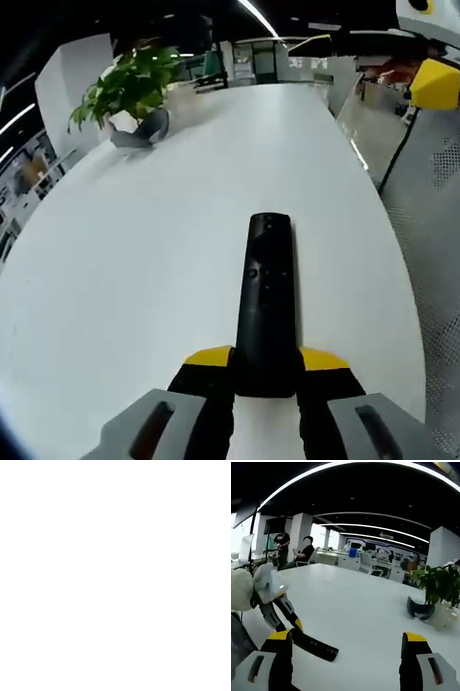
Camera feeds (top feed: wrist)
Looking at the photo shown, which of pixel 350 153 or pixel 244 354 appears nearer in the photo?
pixel 244 354

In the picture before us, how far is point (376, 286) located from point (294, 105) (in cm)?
58.4

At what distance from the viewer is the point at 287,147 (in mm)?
301

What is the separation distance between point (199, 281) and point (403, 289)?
17.3 centimetres

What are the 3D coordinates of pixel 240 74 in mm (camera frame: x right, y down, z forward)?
(30, -4201, 4278)

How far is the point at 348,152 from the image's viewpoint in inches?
10.50

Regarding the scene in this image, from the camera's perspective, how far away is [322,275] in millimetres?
144

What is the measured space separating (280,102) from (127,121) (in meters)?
0.489

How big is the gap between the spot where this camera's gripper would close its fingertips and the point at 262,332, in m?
0.015

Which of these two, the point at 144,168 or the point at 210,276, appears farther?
the point at 144,168

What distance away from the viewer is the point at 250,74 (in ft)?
14.011

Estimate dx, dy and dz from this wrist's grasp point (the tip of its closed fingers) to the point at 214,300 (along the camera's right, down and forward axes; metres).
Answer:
(-0.034, -0.005, 0.034)

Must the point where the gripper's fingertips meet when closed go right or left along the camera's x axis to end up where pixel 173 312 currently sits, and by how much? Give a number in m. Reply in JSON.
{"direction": "left", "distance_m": 0.068}

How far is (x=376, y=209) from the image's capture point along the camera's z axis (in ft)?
0.574

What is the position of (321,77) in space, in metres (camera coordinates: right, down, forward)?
(2.325, -4.524, 4.164)

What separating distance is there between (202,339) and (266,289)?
6.3 centimetres

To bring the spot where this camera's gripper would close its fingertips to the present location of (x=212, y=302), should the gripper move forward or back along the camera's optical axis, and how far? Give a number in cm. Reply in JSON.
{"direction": "forward", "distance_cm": 3.3}

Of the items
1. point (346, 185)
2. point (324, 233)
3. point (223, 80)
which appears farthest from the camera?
point (223, 80)

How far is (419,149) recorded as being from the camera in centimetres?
13.5

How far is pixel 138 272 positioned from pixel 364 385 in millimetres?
217

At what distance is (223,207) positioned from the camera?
226 millimetres

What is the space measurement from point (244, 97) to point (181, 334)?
88.2 cm

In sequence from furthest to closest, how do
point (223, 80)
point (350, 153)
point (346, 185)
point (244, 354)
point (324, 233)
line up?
1. point (223, 80)
2. point (350, 153)
3. point (346, 185)
4. point (324, 233)
5. point (244, 354)

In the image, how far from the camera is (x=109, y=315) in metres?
0.163

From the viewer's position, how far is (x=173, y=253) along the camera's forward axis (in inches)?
7.73

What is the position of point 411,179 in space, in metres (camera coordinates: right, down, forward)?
(0.193, -0.062, 0.150)

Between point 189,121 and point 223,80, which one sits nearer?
point 189,121
